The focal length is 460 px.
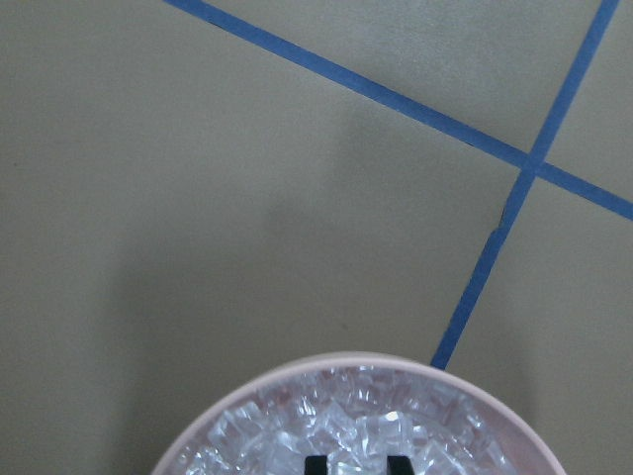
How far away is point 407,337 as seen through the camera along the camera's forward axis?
286mm

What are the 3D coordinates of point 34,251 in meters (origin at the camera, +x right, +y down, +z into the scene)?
(-0.176, 0.010, 0.283)

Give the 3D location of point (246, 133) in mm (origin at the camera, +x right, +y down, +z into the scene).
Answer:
(-44, -63, 282)

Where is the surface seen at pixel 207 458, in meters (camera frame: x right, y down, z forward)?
(-0.056, 0.113, 0.232)

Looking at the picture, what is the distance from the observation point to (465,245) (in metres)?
0.285

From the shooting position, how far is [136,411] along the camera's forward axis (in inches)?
11.23

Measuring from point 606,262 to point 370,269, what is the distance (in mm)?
148

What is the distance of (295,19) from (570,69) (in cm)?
17.3

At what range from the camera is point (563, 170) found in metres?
0.284

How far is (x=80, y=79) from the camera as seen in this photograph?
0.281 m

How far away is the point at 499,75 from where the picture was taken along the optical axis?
282 millimetres

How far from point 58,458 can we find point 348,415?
0.629 ft

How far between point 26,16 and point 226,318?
0.733ft

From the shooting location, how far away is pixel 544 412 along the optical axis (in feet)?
0.944

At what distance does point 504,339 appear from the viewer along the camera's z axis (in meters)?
0.286

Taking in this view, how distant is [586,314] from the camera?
286mm

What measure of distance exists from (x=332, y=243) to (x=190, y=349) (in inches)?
4.35
